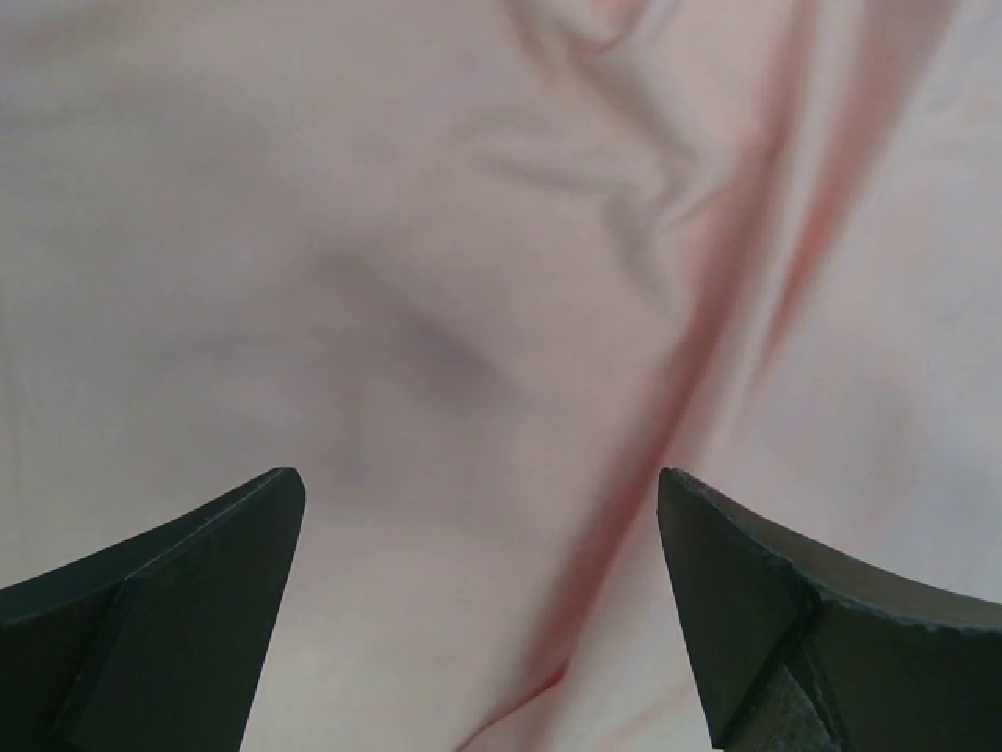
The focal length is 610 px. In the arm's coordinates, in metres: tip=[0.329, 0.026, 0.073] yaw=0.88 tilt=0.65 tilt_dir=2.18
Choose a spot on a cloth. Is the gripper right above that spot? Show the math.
Cloth: at (486, 262)
Spot straight below the gripper: (447, 413)
Gap right in the image ≈ 0.013 m
Gap up in the image ≈ 0.051 m
Image right, in the arm's axes = (cos(yaw), sin(yaw)) = (cos(0.88), sin(0.88)) = (0.637, 0.771)
Image up, in the arm's axes = (-sin(yaw), cos(yaw)) = (-0.771, 0.637)
Move = gap right × image right + gap up × image up = 0.013 × (0.637, 0.771) + 0.051 × (-0.771, 0.637) = (-0.031, 0.043) m
Target = tip + move = (0.329, 0.026) + (-0.031, 0.043) = (0.298, 0.069) m
Length of the move = √((-0.031)² + 0.043²) = 0.053 m
Lined up (within 0.02 m)? 0.053 ≥ 0.02, so no
